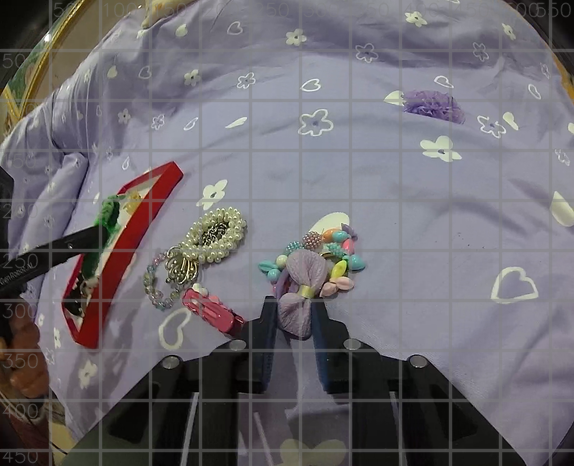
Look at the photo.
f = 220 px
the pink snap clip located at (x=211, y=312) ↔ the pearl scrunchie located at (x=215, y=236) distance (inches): 2.8
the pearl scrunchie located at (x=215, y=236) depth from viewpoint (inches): 7.3
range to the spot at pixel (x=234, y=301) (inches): 6.0
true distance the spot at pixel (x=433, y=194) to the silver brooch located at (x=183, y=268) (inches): 8.5
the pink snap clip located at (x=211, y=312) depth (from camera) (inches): 5.6
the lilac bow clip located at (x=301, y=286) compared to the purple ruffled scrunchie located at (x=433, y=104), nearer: lilac bow clip
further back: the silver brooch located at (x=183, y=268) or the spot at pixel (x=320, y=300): silver brooch located at (x=183, y=268)
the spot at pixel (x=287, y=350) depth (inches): 4.7
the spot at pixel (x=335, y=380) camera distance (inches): 2.6
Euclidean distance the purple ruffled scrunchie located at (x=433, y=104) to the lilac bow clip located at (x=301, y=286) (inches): 9.7
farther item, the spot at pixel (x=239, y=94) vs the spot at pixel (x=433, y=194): spot at pixel (x=239, y=94)
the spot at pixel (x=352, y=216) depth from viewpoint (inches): 6.3
